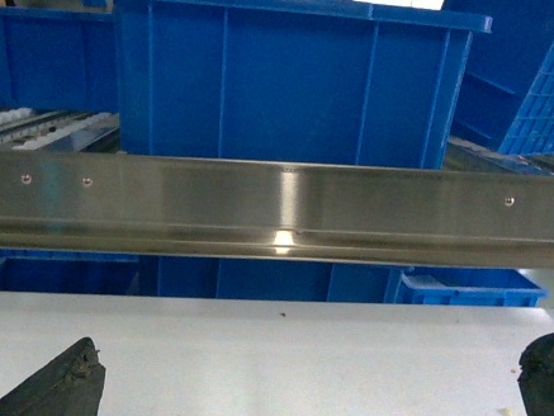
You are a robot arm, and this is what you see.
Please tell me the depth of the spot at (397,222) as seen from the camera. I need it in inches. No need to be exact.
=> Roughly 20 inches from the viewpoint.
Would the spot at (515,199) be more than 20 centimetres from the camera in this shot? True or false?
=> true
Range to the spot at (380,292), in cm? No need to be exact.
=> Roughly 88 centimetres.
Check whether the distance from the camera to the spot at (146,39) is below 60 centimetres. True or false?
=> true
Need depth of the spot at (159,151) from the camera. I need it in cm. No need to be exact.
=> Close to 49 centimetres.
